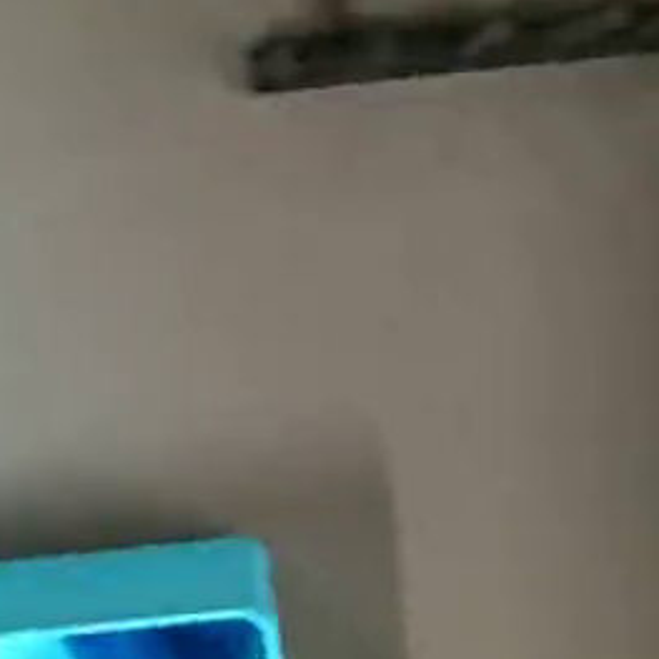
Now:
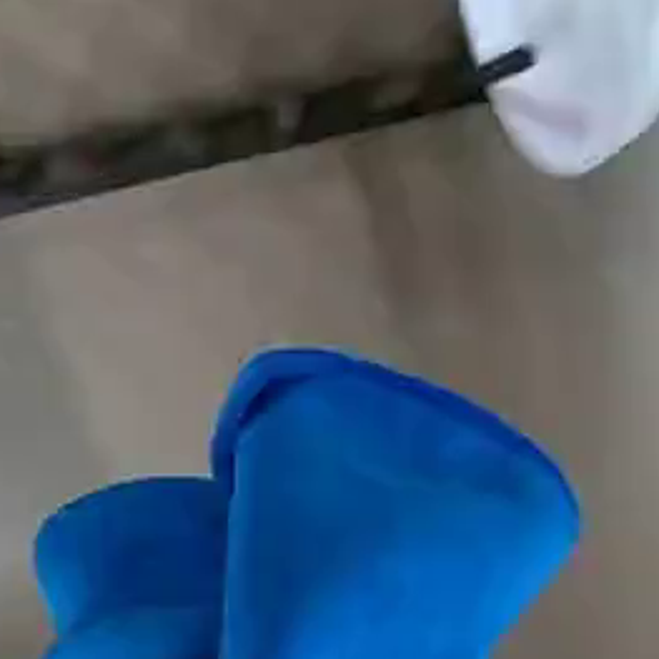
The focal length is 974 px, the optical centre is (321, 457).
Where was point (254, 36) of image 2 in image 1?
out of view
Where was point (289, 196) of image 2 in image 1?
[613, 99]
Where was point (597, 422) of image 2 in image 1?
out of view
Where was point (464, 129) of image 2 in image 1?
out of view
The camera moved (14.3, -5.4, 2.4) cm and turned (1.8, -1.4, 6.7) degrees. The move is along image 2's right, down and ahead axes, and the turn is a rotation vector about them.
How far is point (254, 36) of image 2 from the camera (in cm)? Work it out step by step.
Same point in image 1: out of view, so can't triangulate
Depth ≈ 41.2 cm
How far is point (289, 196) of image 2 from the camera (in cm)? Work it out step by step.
Same point in image 1: (613, 99)
Lens distortion: small
Corrected for the turn = (613, 99) rotated by (-1.8, 1.4, -6.7) degrees = (594, 98)
Shift in x = 594 − 289 = 305 px
Pixels from centre = 594 − 321 = 273 px
Depth = (focal length × move right − pixels from centre × move ahead) ÷ shift = (974 × 14.3 − 273 × 2.4) ÷ 305 = (13928.2 − 655.2) ÷ 305 = 13273 ÷ 305 = 43.5 cm
